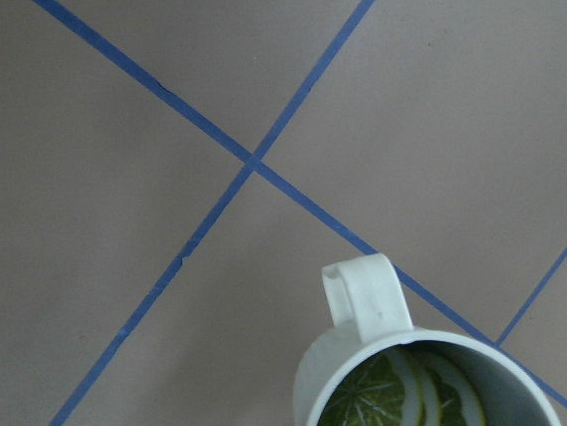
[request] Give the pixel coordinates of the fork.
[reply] I don't see the fork anywhere in the frame.
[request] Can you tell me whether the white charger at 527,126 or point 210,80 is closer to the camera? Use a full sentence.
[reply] There isn't a white charger in this view.
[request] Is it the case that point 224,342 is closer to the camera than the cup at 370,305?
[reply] no
